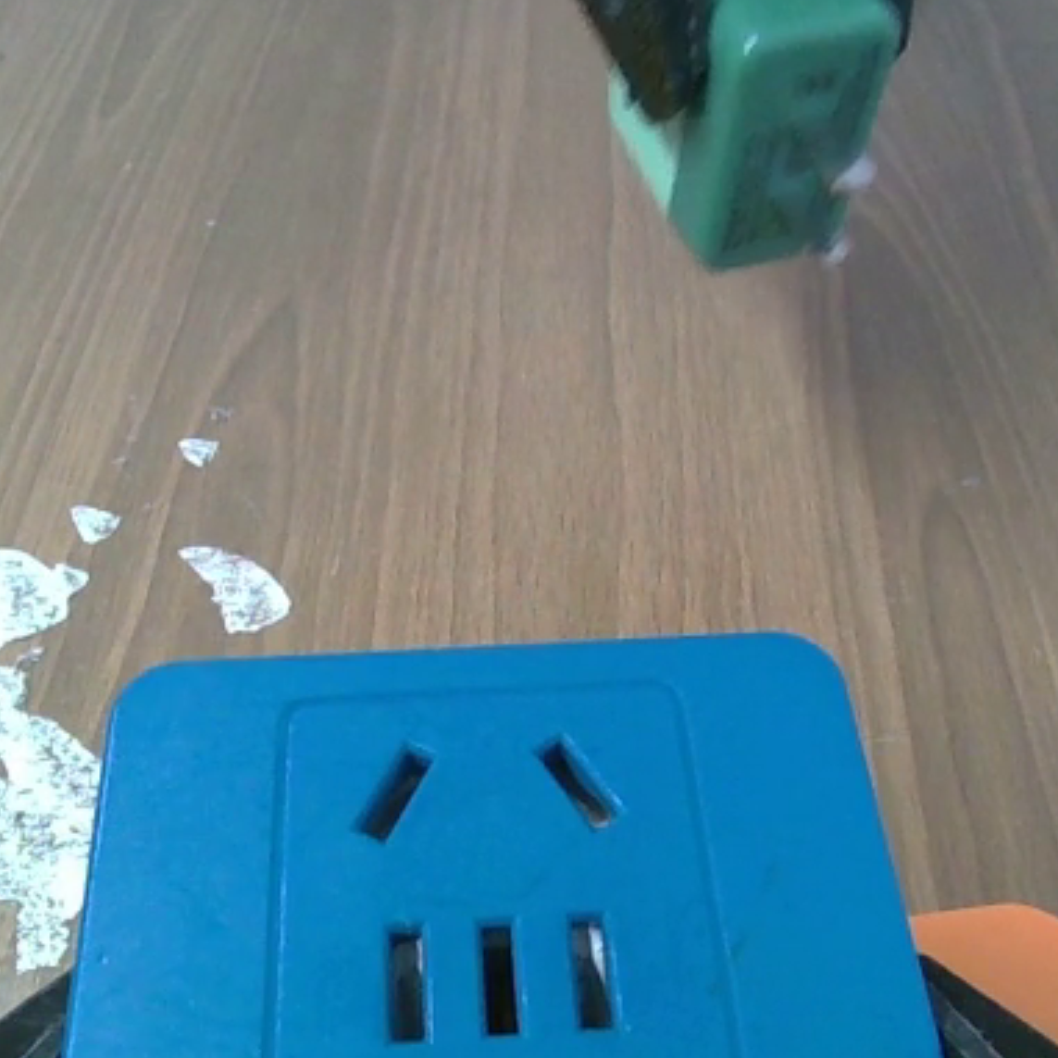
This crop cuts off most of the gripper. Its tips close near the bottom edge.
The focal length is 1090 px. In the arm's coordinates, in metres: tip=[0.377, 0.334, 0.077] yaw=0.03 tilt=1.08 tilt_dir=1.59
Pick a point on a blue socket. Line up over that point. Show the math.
Blue socket: at (495, 937)
Where the gripper would land: (509, 1021)
Gap right in the image ≈ -0.001 m
Gap up in the image ≈ 0.000 m
Image right, in the arm's axes = (cos(yaw), sin(yaw)) = (cos(0.03), sin(0.03)) = (1.000, 0.030)
Image up, in the arm's axes = (-sin(yaw), cos(yaw)) = (-0.030, 1.000)
Move = gap right × image right + gap up × image up = -0.001 × (1.000, 0.030) + 0.000 × (-0.030, 1.000) = (-0.001, 0.000) m
New position = tip + move = (0.377, 0.334) + (-0.001, 0.000) = (0.376, 0.334) m
Distance to move = √((-0.001)² + 0.000²) = 0.001 m
Already lined up (within 0.02 m)? 0.001 < 0.02, so yes
